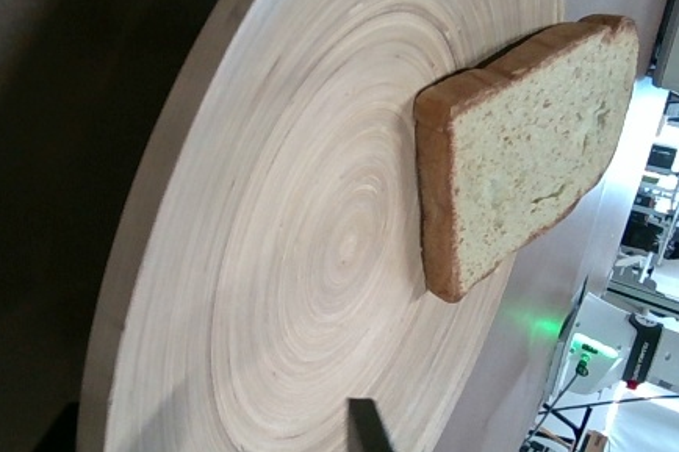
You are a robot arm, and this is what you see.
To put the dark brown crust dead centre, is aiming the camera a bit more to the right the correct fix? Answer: Yes
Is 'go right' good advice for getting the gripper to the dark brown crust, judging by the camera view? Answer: Yes
